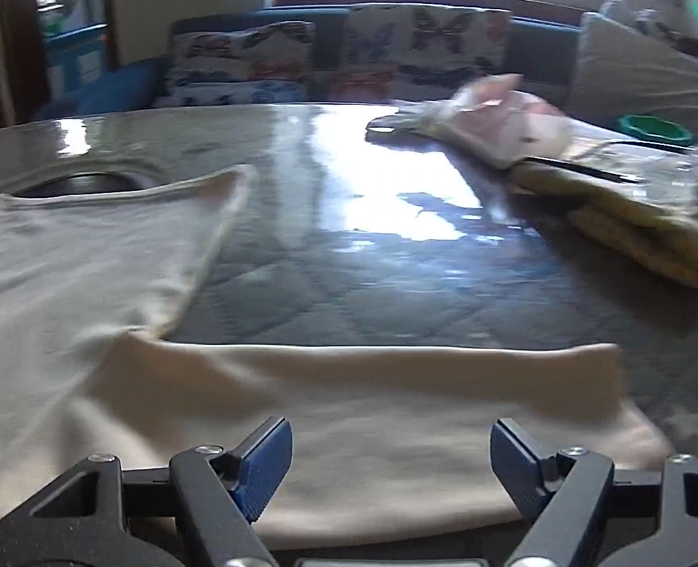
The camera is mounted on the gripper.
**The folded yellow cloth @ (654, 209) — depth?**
27.2 cm

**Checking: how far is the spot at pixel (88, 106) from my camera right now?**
141.6 cm

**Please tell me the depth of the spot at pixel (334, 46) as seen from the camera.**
175.8 cm

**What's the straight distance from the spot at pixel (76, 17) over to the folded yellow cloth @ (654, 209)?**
449.2 cm

